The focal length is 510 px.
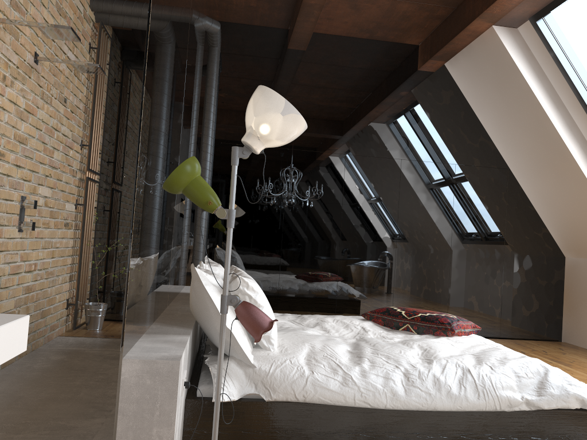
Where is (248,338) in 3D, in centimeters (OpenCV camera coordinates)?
(-23, 60, 255)

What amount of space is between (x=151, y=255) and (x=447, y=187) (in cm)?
436

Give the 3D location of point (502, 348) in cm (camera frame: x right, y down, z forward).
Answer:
(129, 79, 315)

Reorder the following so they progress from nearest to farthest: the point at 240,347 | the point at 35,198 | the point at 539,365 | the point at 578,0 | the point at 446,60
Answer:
the point at 240,347
the point at 539,365
the point at 35,198
the point at 578,0
the point at 446,60

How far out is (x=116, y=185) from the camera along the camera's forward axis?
5.46 metres

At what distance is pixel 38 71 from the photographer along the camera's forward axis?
11.7ft

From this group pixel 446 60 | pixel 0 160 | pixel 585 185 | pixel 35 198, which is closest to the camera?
pixel 0 160

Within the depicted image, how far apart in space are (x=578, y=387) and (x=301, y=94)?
413 cm

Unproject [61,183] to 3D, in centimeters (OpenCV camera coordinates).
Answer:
(-194, -31, 426)

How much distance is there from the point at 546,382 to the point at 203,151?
3864 millimetres

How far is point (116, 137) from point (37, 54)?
1.97 meters

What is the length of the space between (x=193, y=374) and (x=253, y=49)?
4023 mm

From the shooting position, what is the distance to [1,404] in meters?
2.70

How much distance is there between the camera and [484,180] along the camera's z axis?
601cm

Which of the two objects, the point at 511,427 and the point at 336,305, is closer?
the point at 511,427

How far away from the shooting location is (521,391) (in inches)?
102

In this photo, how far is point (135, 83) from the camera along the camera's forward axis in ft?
18.1

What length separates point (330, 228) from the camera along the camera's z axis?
575cm

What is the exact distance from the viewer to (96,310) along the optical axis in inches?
189

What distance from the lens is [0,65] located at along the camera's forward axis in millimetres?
3010

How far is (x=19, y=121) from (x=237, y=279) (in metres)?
1.95

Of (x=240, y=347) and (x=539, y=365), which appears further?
(x=539, y=365)

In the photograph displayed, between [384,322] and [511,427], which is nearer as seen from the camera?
[511,427]
